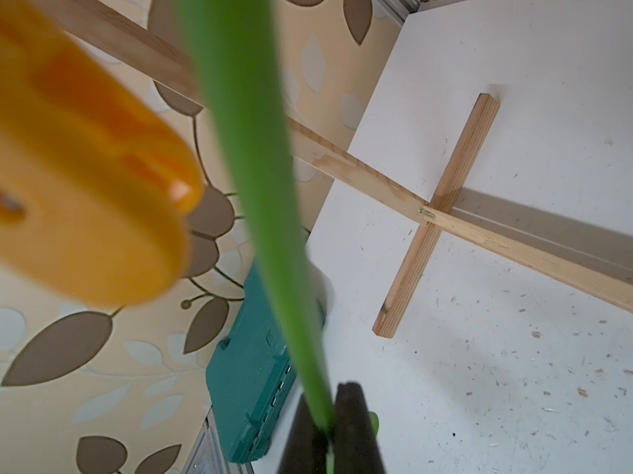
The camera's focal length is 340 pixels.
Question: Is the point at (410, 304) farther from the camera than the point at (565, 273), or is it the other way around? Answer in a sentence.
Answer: Looking at the point at (410, 304) and the point at (565, 273), the one further back is the point at (410, 304).

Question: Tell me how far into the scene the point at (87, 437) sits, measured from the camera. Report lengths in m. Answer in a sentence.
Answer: From the look of it, the point at (87, 437) is 0.601 metres from the camera.

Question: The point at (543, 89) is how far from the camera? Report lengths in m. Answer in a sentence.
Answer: Measured from the camera, the point at (543, 89) is 0.319 metres away.

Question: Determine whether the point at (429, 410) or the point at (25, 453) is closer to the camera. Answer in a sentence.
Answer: Of the point at (429, 410) and the point at (25, 453), nearest the camera position is the point at (429, 410).

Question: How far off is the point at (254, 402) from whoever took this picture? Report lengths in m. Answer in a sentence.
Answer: From the viewpoint of this photo, the point at (254, 402) is 0.494 metres away.

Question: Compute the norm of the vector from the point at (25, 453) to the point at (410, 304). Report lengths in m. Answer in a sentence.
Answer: Measured in 3D, the distance from the point at (25, 453) to the point at (410, 304) is 0.635 metres.

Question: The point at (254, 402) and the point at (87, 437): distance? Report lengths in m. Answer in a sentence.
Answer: The distance from the point at (254, 402) to the point at (87, 437) is 0.330 metres.

